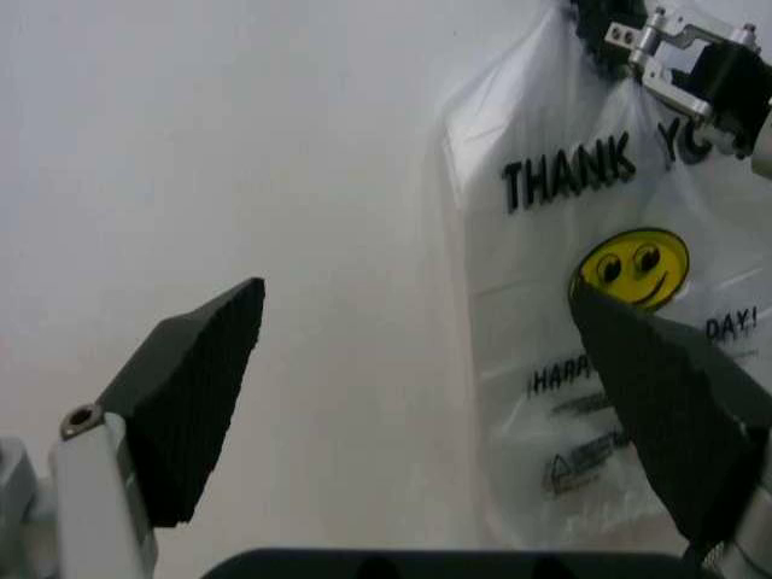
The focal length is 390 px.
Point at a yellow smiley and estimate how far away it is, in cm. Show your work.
Pixel: (639, 265)
Endpoints: (600, 243), (681, 284)
Apparent span = sqrt((681 - 600)**2 + (284 - 243)**2) = 91 px
True span ~ 8.1 cm
Depth = focal length * true span / apparent span = 390 * 8.1 / 91 = 34.7 cm
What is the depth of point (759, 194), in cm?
34.8
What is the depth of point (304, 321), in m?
0.36
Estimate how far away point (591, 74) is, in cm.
34.1
